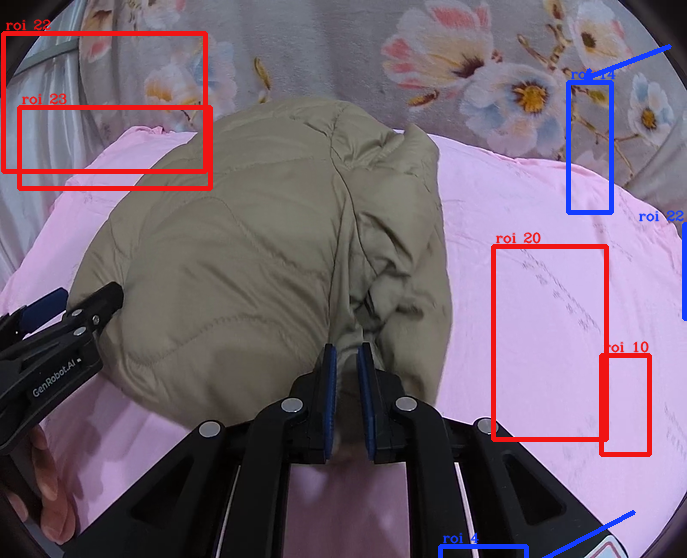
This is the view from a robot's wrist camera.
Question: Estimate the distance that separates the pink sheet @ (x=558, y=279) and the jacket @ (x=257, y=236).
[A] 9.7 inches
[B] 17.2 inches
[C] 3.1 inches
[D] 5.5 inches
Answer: A

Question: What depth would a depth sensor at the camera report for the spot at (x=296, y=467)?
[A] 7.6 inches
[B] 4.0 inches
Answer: B

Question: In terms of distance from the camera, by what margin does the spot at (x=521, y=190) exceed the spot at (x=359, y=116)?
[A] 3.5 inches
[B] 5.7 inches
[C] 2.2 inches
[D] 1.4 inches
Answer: A

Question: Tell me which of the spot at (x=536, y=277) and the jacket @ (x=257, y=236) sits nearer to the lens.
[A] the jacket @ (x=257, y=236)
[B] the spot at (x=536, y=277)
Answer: A

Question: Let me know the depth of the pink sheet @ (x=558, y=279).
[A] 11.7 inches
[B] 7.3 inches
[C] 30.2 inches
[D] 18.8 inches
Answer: B

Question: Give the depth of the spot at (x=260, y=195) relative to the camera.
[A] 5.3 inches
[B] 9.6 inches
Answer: A

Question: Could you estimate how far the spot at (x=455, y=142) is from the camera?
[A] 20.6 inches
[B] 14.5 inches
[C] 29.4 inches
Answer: B

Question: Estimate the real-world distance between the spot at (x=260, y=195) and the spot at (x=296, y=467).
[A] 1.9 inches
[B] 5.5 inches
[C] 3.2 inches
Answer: B

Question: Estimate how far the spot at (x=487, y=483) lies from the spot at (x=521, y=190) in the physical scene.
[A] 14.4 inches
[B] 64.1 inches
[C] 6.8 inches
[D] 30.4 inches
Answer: A

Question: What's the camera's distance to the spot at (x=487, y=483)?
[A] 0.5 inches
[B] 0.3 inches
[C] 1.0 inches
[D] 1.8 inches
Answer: D

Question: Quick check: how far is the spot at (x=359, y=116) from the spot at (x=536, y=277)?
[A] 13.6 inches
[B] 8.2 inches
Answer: B

